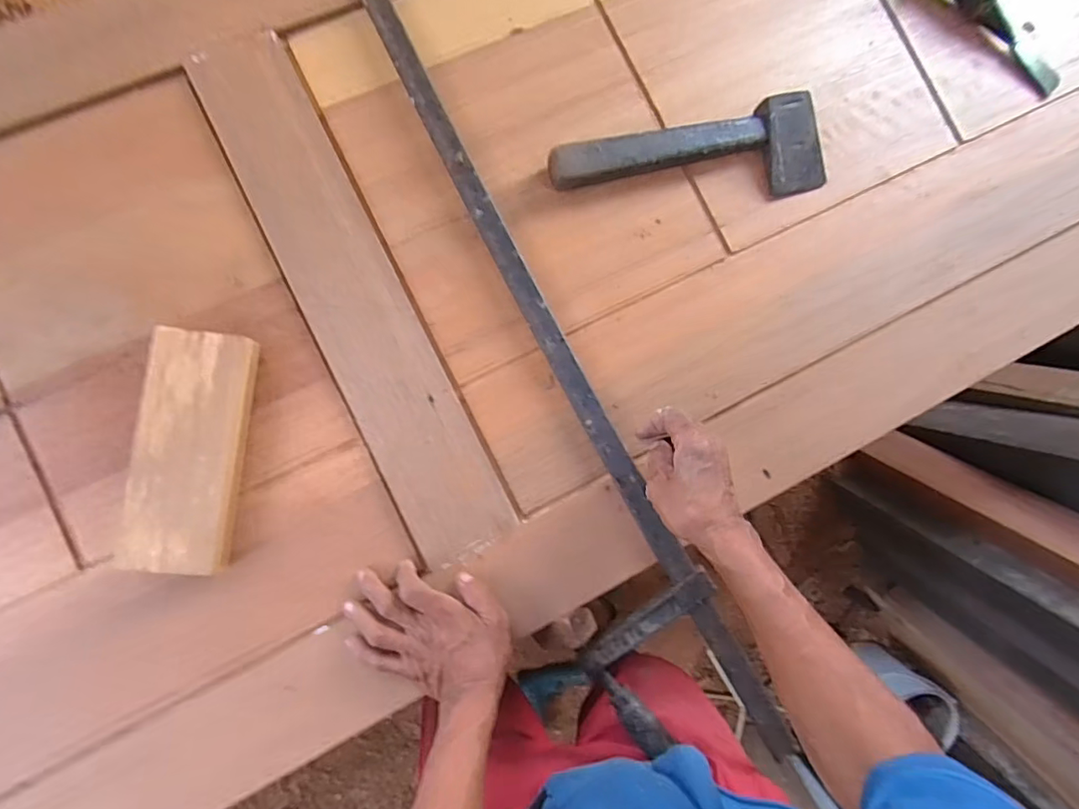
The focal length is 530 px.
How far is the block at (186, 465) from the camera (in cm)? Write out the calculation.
Edges: (205, 331), (169, 574)
True size across the line of sight ≈ 24.3 cm
Size in pixels = √((205 - 169)² + (574 - 331)²) = 246 px
Distance from the camera = focal length × true size / size in pixels = 530 × 24.3 / 246 = 52.4 cm
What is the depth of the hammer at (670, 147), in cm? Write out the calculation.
Edges: (553, 187), (817, 126)
True size across the line of sight ≈ 31.4 cm
Size in pixels = √((817 - 553)² + (187 - 126)²) = 271 px
Distance from the camera = focal length × true size / size in pixels = 530 × 31.4 / 271 = 61.4 cm
